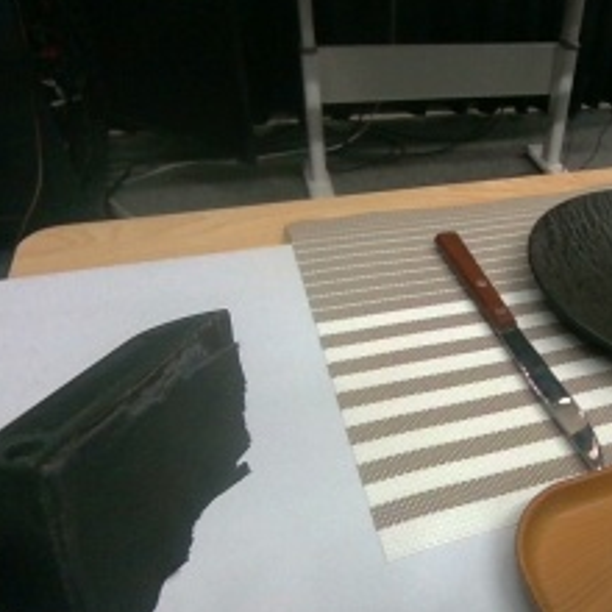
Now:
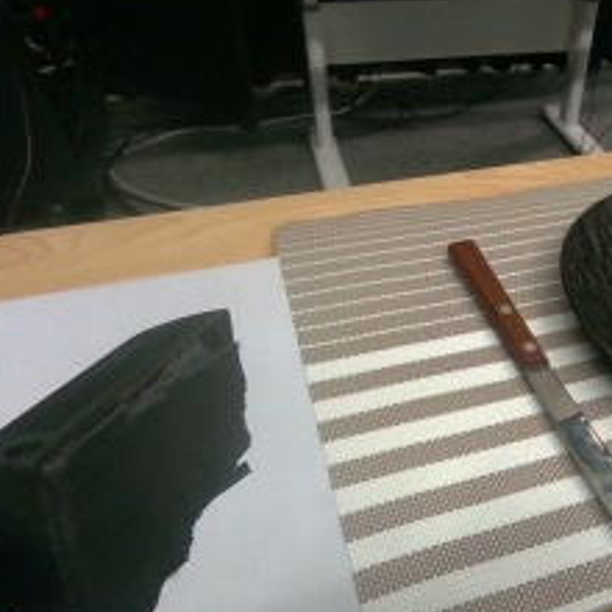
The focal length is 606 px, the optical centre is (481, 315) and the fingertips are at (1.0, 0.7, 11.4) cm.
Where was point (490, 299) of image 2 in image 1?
[470, 275]
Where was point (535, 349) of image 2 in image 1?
[506, 313]
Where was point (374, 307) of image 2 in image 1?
[372, 282]
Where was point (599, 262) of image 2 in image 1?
[560, 250]
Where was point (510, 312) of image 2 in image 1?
[486, 286]
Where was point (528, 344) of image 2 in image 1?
[500, 309]
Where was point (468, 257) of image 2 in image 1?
[452, 245]
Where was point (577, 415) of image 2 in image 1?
[539, 362]
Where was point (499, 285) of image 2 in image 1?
[477, 266]
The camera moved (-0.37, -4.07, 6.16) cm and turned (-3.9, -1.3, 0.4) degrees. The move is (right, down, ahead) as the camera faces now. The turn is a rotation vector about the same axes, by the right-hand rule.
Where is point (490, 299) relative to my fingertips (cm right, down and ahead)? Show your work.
Match in image 1: (470, 275)
Lens distortion: small
With the camera's turn undone = (470, 275) rotated by (3.9, 1.3, -0.4) degrees = (483, 233)
Shift in y = 233 − 299 = -66 px
Pixels from centre = 233 − 315 = -82 px
Depth = (focal length × move down − pixels from centre × move ahead) ÷ shift = (606 × (-4.07) − (-82) × 6.16) ÷ (-66) = (-2466.42 − (-505.12)) ÷ (-66) = -1961.3 ÷ (-66) = 29.7 cm
Right of the camera = (x − centre x) × depth ÷ focal length = (490 − 481) × 29.7 ÷ 606 = 0.4 cm
Down from the camera = (y − centre y) × depth ÷ focal length = (299 − 315) × 29.7 ÷ 606 = -0.8 cm
From the fingertips = (right, down, depth) − fingertips = (0.4, -0.8, 29.7) − (1.0, 0.7, 11.4) = (-0.6, -1.5, 18.3) cm
Between the fingers? no
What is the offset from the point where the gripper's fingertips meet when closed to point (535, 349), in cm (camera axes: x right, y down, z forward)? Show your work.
Match in image 1: (506, 313)
Lens distortion: small
With the camera's turn undone = (506, 313) rotated by (3.9, 1.3, -0.4) degrees = (520, 271)
Shift in y = 271 − 349 = -78 px
Pixels from centre = 271 − 315 = -44 px
Depth = (focal length × move down − pixels from centre × move ahead) ÷ shift = (606 × (-4.07) − (-44) × 6.16) ÷ (-78) = (-2466.42 − (-271.04)) ÷ (-78) = -2195.38 ÷ (-78) = 28.1 cm
Right of the camera = (x − centre x) × depth ÷ focal length = (535 − 481) × 28.1 ÷ 606 = 2.5 cm
Down from the camera = (y − centre y) × depth ÷ focal length = (349 − 315) × 28.1 ÷ 606 = 1.6 cm
From the fingertips = (right, down, depth) − fingertips = (2.5, 1.6, 28.1) − (1.0, 0.7, 11.4) = (1.5, 0.9, 16.7) cm
Between the fingers? no
